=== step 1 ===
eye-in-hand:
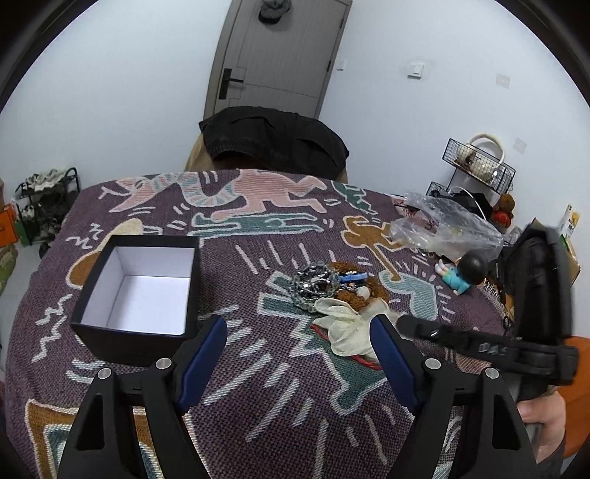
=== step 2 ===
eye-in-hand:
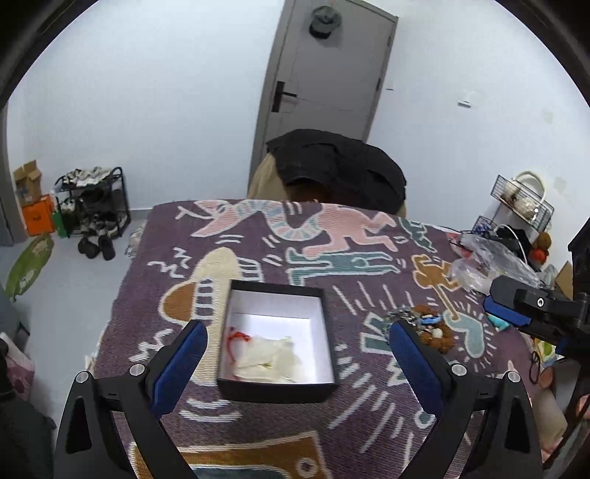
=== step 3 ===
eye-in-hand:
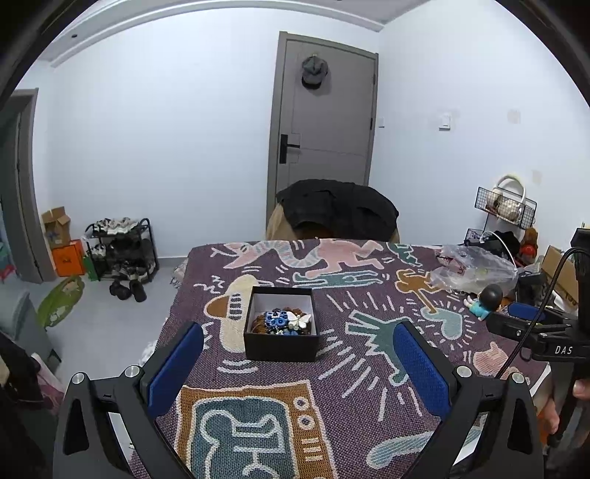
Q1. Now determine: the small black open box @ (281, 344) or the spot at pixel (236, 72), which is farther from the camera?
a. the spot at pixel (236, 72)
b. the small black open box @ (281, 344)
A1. a

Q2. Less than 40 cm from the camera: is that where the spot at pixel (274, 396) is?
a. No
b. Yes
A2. b

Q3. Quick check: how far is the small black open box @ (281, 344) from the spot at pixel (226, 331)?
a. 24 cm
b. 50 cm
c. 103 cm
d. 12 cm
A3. d

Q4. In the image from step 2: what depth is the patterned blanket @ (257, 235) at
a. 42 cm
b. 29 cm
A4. a

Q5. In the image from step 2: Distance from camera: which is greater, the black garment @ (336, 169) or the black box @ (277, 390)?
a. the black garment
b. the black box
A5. a

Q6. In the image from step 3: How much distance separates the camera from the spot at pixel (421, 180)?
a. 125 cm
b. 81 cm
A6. a

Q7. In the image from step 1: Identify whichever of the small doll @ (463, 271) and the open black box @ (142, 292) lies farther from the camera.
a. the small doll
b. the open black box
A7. a

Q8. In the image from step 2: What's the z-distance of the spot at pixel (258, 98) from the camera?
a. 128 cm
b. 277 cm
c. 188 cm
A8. a

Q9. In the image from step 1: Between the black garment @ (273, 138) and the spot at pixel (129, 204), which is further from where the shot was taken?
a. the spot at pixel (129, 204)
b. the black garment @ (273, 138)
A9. b

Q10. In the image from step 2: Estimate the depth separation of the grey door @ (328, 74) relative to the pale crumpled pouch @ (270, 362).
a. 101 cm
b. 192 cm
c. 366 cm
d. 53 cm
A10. a

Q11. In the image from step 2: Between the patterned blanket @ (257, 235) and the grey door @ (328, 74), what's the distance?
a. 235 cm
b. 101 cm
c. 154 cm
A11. c

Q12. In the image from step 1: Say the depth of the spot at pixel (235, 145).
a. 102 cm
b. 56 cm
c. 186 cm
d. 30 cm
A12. b

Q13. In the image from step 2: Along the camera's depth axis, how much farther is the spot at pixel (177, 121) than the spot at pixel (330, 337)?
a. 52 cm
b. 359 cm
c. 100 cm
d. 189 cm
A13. c

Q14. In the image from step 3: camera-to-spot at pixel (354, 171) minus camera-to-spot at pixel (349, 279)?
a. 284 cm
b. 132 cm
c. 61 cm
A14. b

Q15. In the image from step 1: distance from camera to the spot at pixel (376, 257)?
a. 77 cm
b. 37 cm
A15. b

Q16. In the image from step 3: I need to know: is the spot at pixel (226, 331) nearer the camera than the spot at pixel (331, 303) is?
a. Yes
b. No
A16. a

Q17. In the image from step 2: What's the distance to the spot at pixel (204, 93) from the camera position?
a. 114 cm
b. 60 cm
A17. a

